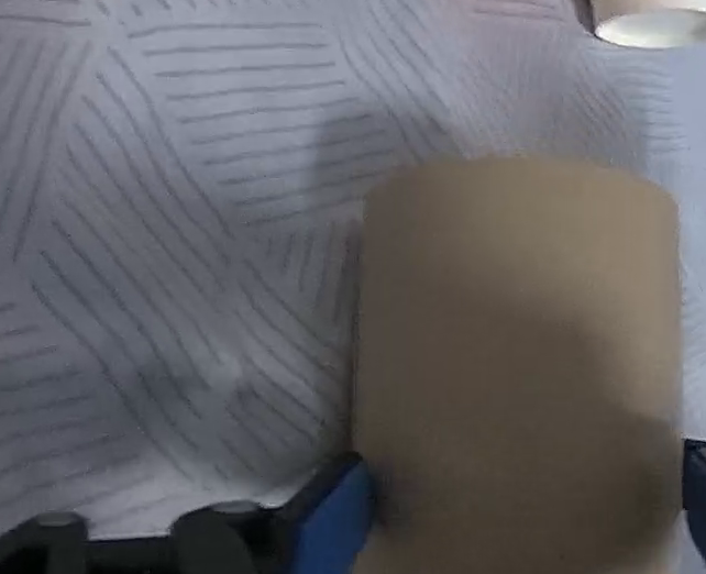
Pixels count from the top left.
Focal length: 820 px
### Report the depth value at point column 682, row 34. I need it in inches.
Approximately 11.7 in

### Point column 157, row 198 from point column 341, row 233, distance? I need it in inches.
Approximately 2.0 in

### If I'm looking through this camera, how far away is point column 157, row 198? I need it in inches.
Approximately 7.0 in

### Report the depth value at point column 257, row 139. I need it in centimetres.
Approximately 19.6 cm

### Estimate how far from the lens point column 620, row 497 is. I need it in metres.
Approximately 0.142 m

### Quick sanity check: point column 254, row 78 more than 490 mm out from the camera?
No

